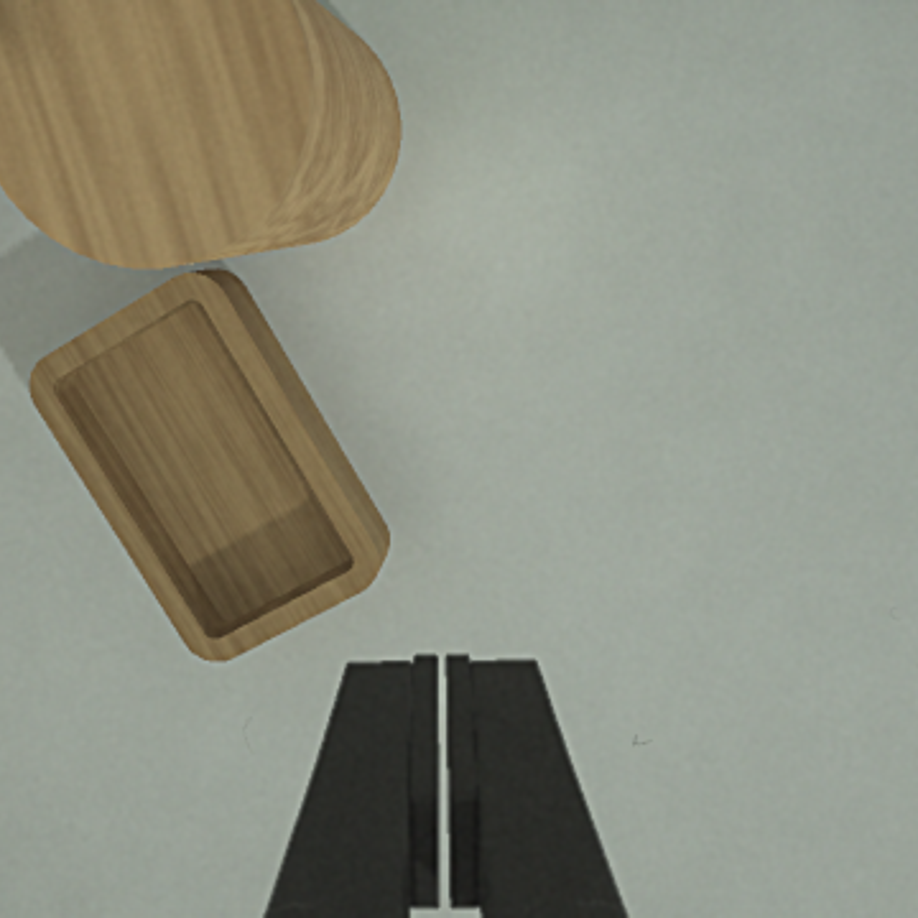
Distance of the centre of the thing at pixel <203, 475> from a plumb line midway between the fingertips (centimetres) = 6.3
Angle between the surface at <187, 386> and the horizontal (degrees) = 0
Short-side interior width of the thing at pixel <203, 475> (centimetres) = 3.7
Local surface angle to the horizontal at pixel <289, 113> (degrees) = 0
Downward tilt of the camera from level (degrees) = 76
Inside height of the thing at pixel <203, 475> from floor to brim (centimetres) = 1.1
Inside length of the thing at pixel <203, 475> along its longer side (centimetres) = 6.4
